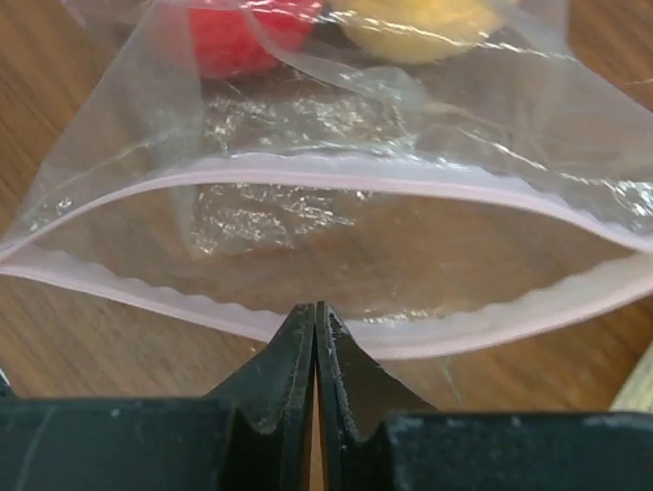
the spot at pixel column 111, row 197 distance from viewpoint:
8.2 inches.
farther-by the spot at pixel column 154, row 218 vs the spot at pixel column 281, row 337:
4.3 inches.
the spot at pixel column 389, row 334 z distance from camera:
8.7 inches.
